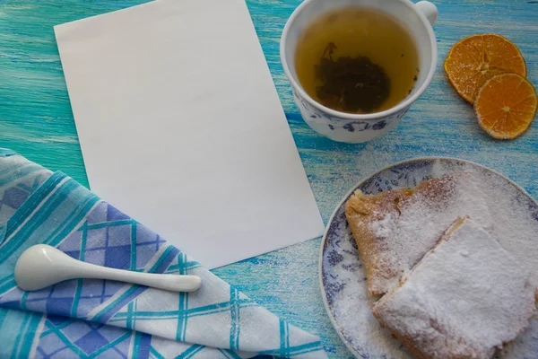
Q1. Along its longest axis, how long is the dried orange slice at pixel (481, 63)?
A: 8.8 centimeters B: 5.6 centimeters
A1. B

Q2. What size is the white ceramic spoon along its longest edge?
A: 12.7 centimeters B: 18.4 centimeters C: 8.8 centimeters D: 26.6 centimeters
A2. A

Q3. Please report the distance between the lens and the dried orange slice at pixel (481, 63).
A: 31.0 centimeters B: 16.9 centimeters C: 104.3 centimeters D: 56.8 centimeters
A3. D

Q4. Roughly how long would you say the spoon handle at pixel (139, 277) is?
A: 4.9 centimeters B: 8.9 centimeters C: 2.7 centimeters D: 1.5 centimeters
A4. B

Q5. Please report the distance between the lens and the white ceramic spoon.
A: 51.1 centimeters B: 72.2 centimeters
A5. A

